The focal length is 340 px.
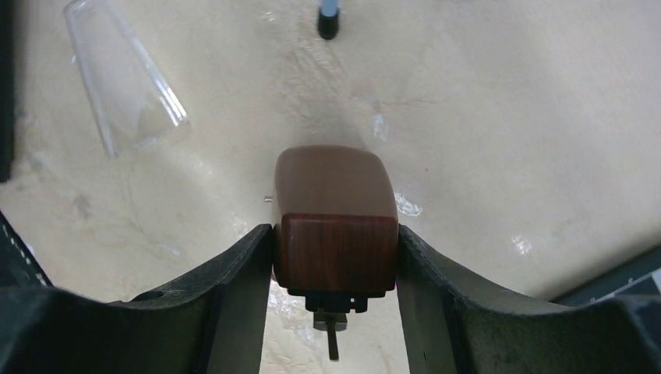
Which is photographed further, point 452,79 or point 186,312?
point 452,79

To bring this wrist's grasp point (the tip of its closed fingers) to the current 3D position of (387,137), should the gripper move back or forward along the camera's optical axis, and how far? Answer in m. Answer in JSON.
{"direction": "forward", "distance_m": 0.156}

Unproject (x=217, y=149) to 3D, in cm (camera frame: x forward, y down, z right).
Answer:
(31.0, -3.9, -10.9)

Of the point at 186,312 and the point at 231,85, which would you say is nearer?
the point at 186,312

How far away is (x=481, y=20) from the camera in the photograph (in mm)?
294

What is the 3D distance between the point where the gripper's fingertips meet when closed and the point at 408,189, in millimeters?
175

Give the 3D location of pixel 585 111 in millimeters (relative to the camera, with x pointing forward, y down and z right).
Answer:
(297, -72, 221)

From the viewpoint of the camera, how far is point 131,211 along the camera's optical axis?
0.317m

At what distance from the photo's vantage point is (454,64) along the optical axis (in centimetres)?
29.7

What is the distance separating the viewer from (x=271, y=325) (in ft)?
1.056

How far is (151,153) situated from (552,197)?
369mm

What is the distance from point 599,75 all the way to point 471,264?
201 millimetres

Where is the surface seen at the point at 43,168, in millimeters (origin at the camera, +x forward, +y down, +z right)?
(315, -22, -277)

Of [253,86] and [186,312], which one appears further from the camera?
[253,86]

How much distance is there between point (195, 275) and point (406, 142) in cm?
24.7

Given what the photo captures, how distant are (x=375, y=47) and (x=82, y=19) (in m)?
0.267

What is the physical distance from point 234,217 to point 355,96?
157 millimetres

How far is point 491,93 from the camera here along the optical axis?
0.980ft

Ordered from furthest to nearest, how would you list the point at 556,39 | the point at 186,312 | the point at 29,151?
the point at 29,151 → the point at 556,39 → the point at 186,312

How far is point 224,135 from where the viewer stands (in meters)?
0.308

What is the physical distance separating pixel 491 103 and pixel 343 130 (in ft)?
0.439

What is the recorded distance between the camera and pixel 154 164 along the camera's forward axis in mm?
312

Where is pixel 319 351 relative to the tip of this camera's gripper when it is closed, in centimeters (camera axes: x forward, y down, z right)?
(17.5, 12.7, -1.5)

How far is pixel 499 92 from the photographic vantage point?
0.979ft

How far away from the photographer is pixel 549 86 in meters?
0.297

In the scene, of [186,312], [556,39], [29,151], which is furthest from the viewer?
[29,151]

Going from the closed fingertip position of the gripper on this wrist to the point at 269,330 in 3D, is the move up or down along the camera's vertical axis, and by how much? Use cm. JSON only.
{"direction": "down", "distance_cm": 10.7}
